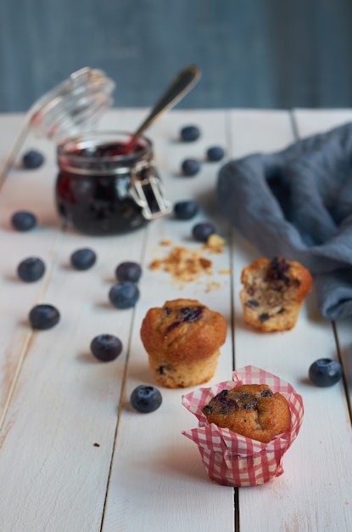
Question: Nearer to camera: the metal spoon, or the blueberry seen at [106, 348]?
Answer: the blueberry

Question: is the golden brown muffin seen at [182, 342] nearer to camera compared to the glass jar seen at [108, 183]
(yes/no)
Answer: yes

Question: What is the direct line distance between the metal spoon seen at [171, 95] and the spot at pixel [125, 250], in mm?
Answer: 106 millimetres

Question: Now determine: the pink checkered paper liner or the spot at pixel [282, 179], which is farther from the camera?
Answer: the spot at pixel [282, 179]

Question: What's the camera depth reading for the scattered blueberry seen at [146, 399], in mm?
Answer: 636 millimetres

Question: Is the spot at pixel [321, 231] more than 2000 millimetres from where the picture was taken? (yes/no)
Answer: no

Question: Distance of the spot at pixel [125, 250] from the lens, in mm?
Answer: 813 millimetres

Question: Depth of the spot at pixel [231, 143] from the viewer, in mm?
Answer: 987 millimetres

